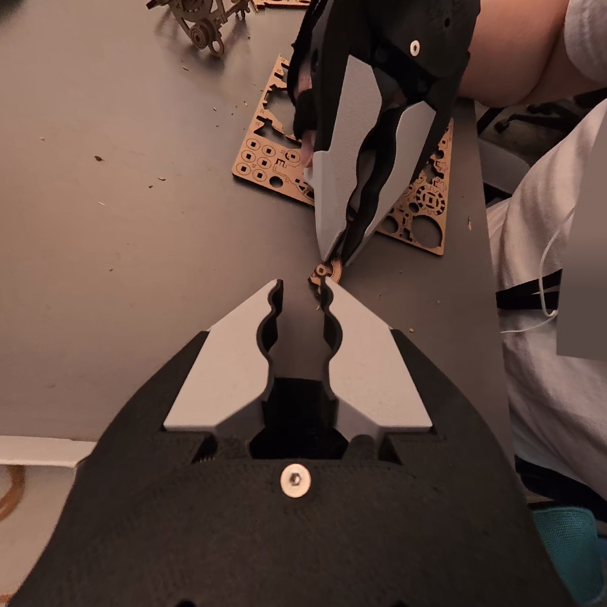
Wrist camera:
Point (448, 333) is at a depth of 0.20 metres.
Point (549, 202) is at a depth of 0.21 metres.
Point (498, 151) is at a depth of 0.45 metres.
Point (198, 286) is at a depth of 0.16 metres.
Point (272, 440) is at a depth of 0.14 metres.
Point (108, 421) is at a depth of 0.13 metres.
